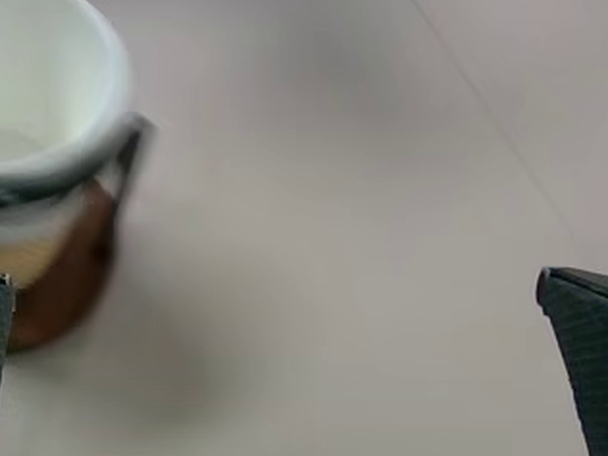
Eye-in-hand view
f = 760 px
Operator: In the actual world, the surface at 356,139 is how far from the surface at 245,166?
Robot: 7.5 cm
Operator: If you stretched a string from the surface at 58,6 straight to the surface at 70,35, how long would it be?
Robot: 1.0 cm
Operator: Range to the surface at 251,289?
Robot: 36.1 cm
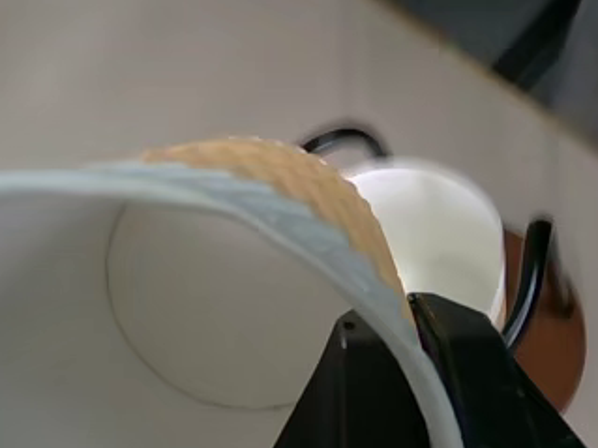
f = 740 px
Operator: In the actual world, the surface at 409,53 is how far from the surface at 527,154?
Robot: 8.1 cm
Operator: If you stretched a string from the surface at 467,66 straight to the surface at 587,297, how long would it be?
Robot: 12.5 cm
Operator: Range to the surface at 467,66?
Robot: 35.7 cm
